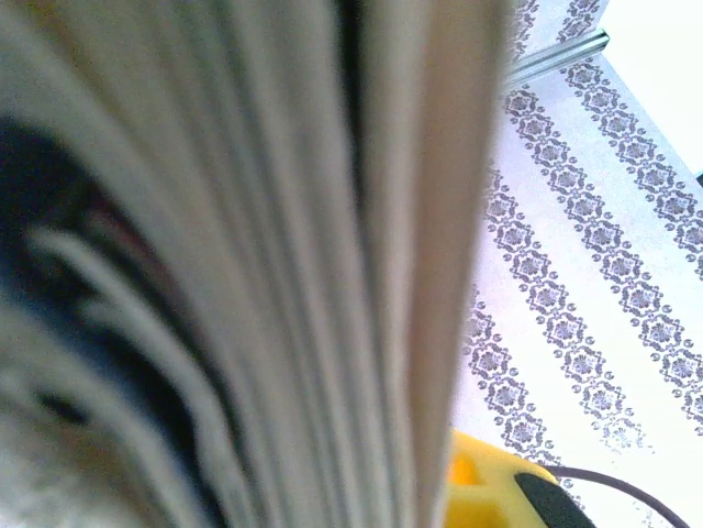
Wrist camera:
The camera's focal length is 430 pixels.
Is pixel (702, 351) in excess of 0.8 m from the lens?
No.
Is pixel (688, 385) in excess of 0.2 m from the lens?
Yes.
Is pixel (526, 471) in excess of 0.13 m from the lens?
No.
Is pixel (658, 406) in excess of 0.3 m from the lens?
Yes.
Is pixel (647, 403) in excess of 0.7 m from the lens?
No.
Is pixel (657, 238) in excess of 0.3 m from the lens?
Yes.
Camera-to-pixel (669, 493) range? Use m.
It's about 0.474 m away.
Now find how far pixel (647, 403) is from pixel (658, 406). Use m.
Estimated: 0.011 m.
